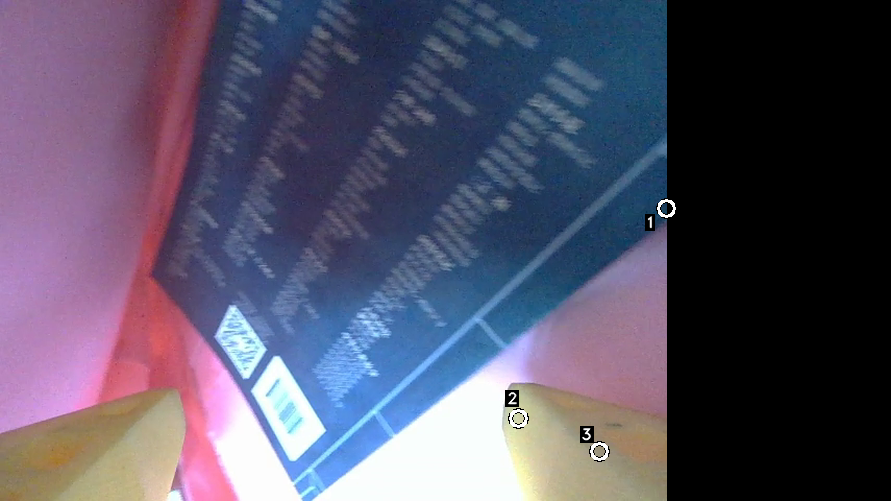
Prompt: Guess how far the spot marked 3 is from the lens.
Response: The camera is 0.062 m from the spot marked 3.

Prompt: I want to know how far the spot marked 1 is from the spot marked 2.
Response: About 0.049 m apart.

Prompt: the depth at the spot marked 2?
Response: Approximately 0.086 m.

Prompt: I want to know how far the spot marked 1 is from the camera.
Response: I'd estimate 0.074 m.

